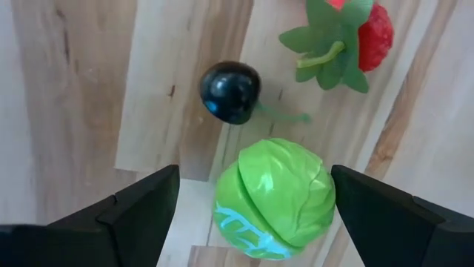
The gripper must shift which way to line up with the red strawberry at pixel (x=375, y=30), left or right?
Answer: right
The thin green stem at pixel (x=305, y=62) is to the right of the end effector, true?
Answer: yep
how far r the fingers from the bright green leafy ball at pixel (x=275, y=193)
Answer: 1.0 in
